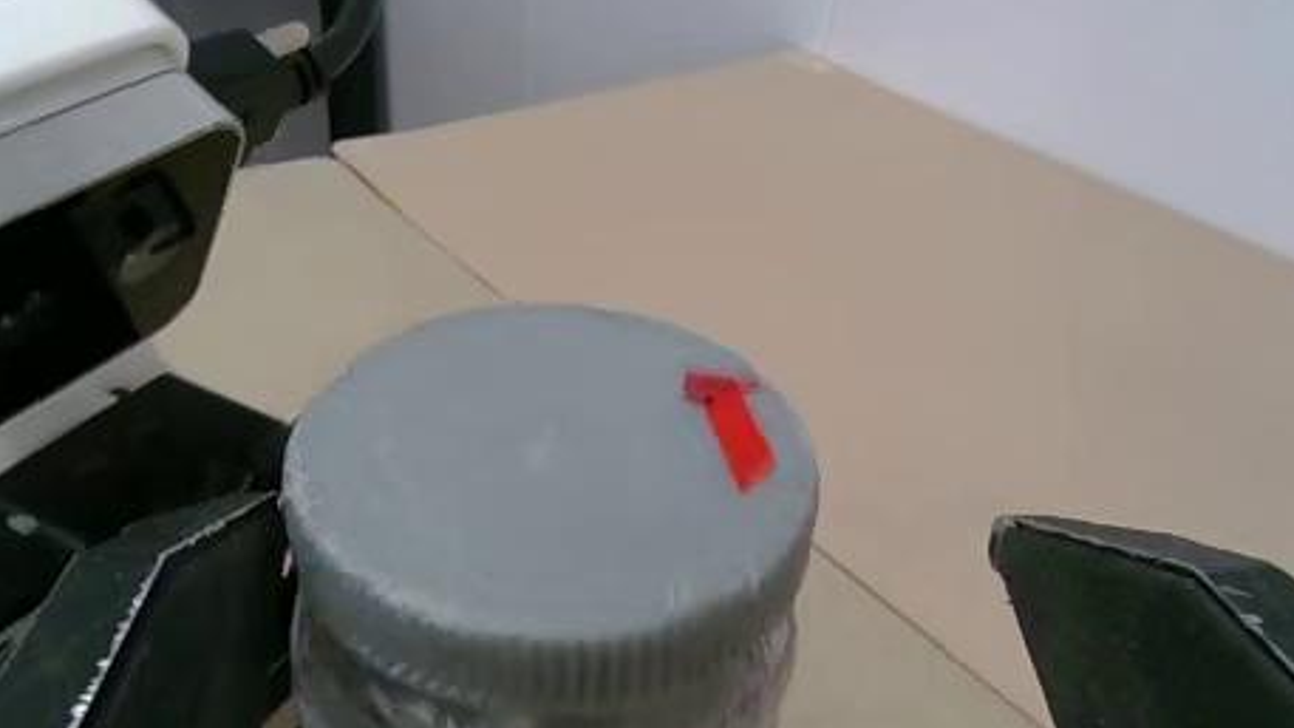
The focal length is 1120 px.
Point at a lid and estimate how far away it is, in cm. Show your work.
Position in the image: (522, 519)
Endpoints: (284, 508), (814, 508)
Size in the image = 814 − 284 = 530 px
Actual size ≈ 4.4 cm
Distance = focal length × actual size / size in the image = 1120 × 4.4 / 530 = 9.3 cm
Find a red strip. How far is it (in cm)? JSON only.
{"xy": [748, 457], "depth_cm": 9.6}
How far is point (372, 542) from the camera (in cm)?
8.7
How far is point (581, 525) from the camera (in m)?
0.089
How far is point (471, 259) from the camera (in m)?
0.587
